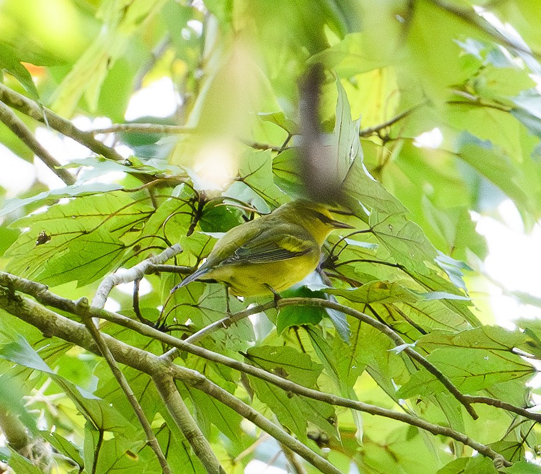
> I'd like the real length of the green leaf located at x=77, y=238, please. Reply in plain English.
Estimated 8.8cm.
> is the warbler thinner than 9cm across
Yes
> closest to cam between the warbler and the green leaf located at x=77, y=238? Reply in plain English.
The green leaf, by the look of it.
